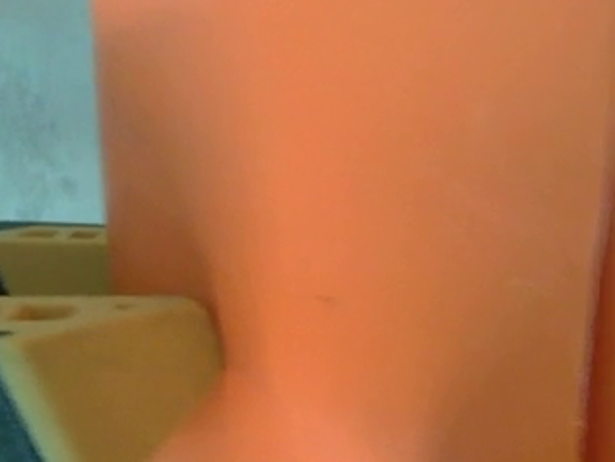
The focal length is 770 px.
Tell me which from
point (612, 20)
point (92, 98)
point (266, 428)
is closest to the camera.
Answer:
point (612, 20)

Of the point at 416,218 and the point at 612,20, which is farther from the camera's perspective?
the point at 416,218

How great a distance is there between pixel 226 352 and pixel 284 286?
0.026 meters

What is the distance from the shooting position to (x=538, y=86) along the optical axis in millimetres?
82

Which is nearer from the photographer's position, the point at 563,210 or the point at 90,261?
the point at 563,210

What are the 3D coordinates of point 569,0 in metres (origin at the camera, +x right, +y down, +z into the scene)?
(0.027, -0.024, 0.078)

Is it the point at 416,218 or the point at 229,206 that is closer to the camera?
the point at 416,218

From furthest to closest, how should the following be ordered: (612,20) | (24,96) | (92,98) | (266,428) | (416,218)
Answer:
1. (24,96)
2. (92,98)
3. (266,428)
4. (416,218)
5. (612,20)

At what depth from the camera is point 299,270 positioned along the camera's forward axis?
12.1 centimetres

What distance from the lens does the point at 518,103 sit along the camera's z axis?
8.5cm

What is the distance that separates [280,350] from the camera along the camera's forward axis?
0.418 ft

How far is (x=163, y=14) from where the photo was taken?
0.486 feet

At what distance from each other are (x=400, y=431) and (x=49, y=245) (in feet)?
0.412

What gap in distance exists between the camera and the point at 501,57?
86mm

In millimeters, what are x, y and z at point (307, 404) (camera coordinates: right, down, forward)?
(0, 28, 123)

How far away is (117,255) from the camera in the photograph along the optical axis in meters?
0.177

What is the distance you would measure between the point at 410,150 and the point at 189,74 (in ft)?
0.190

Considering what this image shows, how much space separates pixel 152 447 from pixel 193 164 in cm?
5.2

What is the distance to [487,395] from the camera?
9.2 cm

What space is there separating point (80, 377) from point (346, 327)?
0.150 ft

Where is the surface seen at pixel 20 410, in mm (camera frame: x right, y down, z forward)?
(-45, 28, 123)

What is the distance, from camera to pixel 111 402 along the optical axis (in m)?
0.130
